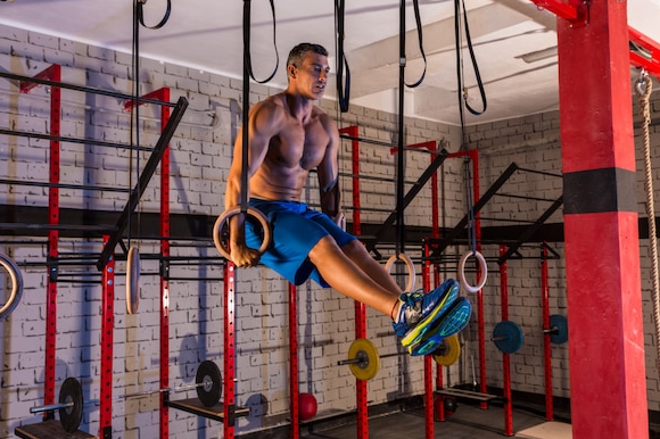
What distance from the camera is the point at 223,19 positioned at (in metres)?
4.57

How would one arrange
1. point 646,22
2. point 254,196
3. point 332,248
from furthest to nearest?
point 646,22
point 254,196
point 332,248

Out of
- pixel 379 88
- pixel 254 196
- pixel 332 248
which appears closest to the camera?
pixel 332 248

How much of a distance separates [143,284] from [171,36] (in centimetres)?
193

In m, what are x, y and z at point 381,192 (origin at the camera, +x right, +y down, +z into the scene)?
(0.56, -0.29, 6.98)

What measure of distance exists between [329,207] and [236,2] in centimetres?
196

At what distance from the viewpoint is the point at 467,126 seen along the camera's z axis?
8.08m

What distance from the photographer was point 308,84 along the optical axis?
2684 millimetres

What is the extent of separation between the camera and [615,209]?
312cm

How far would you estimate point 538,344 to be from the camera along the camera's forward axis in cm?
729

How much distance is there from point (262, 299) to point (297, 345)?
1.71 feet

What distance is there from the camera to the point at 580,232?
3.23 metres

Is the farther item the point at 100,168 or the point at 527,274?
the point at 527,274

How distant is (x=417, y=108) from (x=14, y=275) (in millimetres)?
5901

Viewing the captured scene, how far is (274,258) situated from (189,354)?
3.19 m

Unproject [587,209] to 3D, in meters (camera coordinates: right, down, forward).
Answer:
(1.29, -0.05, 3.22)

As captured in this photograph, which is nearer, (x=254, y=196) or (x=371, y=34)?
(x=254, y=196)

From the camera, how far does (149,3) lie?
14.1ft

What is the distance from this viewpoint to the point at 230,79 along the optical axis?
18.9 feet

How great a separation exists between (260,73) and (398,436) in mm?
3637

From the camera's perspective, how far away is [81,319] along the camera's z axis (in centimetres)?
470

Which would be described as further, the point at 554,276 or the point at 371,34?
the point at 554,276

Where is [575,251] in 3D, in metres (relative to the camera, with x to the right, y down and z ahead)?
(1.24, 0.16, 3.25)
